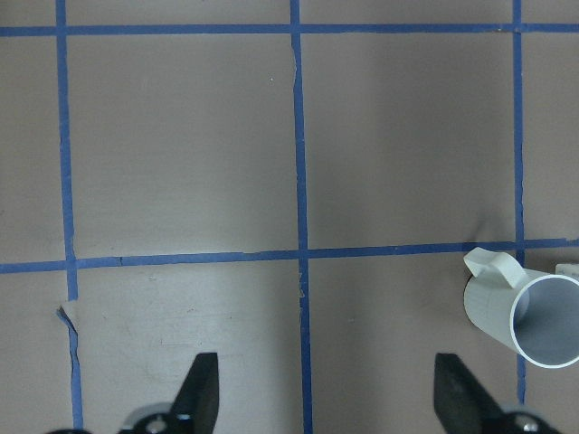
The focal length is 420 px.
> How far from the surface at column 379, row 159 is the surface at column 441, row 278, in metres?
I get 0.147 m.
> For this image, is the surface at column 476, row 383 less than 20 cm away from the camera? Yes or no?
Yes
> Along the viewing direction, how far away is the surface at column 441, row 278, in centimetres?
The surface at column 441, row 278 sits about 45.7 cm away.
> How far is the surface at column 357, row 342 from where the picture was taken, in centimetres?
45.3 cm.
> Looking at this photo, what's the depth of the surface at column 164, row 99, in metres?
Around 0.433 m.
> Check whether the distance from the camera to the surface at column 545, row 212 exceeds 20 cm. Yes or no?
Yes
